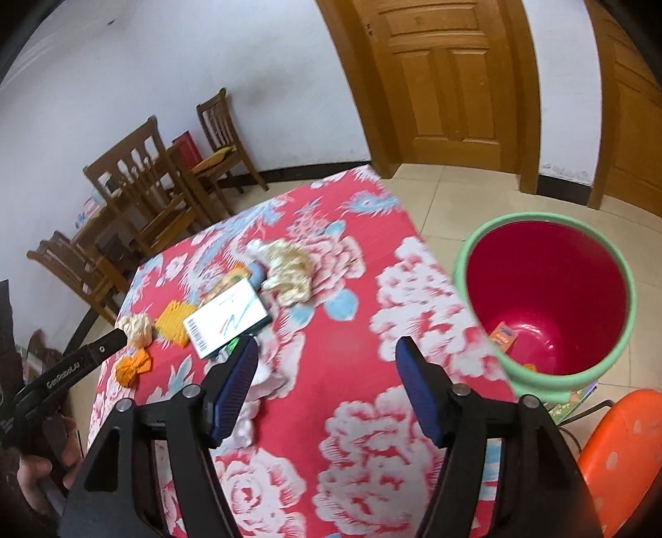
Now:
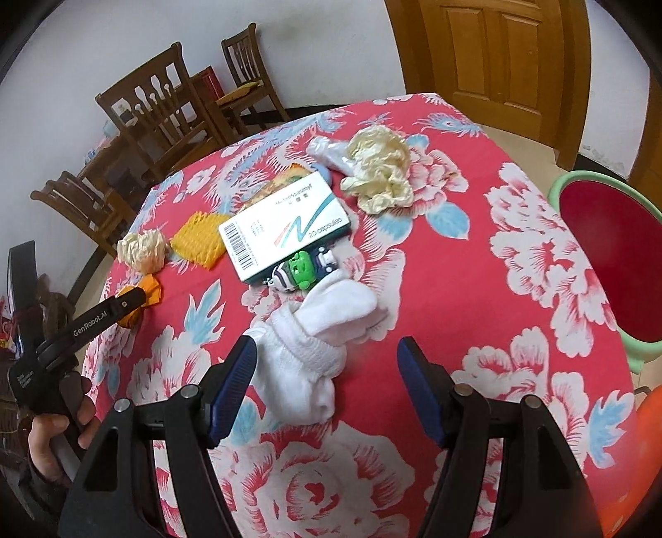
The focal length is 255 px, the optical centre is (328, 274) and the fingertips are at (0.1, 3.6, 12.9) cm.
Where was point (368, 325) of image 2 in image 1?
[273, 388]
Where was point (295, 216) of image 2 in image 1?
[231, 314]
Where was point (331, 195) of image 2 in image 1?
[253, 297]
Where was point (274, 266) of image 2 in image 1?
[220, 348]
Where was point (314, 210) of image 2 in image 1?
[242, 309]
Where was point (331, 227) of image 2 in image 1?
[255, 320]
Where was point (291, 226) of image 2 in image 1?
[229, 321]
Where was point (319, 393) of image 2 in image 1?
[240, 429]
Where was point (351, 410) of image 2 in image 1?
[265, 441]
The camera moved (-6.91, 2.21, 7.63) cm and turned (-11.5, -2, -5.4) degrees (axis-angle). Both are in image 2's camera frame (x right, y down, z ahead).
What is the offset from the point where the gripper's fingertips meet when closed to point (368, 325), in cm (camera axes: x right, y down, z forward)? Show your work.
In image 1: (273, 388)
Lens distortion: too large to triangulate
Depth: about 13.8 cm
Right of the camera = (x - centre x) * depth / focal length = (368 - 328) * 13.8 / 255 = 2.2 cm
Down from the camera = (y - centre y) * depth / focal length = (325 - 274) * 13.8 / 255 = 2.8 cm
From the fingertips = (right, down, depth) - fingertips = (2.2, 2.8, 13.8) - (0.1, 3.6, 12.9) = (2.1, -0.8, 0.9) cm
Would the fingertips close on that exact spot? maybe
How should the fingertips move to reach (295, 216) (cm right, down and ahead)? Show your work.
In image 1: (231, 314)
Lens distortion: too large to triangulate
Depth: about 17.8 cm
Right of the camera: about -2.4 cm
Down from the camera: about -4.2 cm
From the fingertips = (right, down, depth) - fingertips = (-2.4, -4.2, 17.8) - (0.1, 3.6, 12.9) = (-2.5, -7.8, 4.9) cm
Would the fingertips close on that exact spot? no
